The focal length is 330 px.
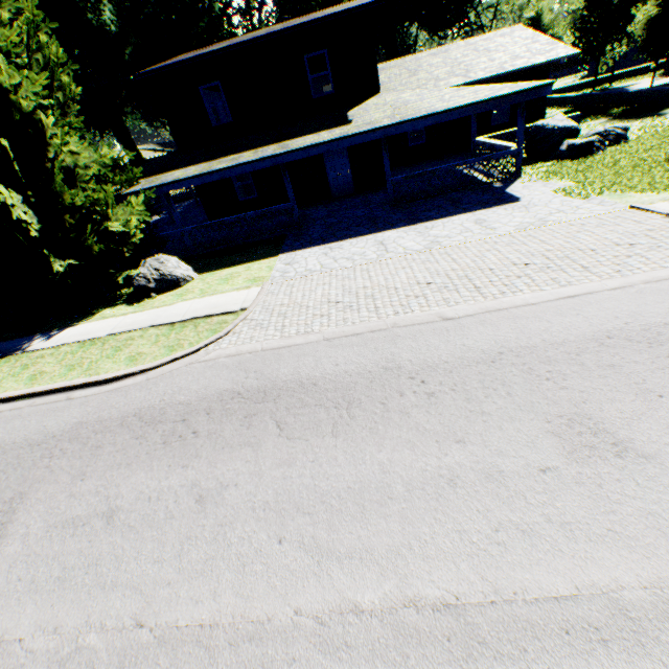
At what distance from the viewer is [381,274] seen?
8.66 meters

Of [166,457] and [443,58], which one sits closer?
[166,457]

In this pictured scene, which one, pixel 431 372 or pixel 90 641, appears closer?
pixel 90 641

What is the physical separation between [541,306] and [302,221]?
38.3 ft

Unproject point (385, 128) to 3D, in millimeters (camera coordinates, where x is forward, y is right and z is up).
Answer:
(11883, 1801, 7334)

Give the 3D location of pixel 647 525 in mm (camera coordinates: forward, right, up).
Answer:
(3059, 2863, -1744)

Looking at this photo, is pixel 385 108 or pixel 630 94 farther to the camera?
pixel 630 94

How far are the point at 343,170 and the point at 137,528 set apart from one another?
17.3 metres

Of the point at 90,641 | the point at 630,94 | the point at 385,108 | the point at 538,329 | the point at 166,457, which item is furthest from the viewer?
the point at 630,94

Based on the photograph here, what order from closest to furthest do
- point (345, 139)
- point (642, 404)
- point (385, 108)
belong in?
point (642, 404), point (345, 139), point (385, 108)

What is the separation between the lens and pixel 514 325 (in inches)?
228

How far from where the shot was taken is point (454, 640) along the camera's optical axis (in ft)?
8.91

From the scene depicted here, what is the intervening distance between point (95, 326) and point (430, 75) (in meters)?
22.0

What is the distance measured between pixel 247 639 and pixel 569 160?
57.3 feet

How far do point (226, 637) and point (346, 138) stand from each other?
13427mm

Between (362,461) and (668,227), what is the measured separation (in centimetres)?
857

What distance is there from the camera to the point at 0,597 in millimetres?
3855

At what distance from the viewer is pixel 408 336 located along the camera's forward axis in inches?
245

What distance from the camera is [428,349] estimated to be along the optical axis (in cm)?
578

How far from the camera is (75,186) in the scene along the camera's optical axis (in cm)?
1102

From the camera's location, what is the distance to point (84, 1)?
969 inches

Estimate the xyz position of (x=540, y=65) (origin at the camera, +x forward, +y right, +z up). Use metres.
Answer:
(18.77, 11.58, 15.10)

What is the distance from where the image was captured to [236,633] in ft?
10.1
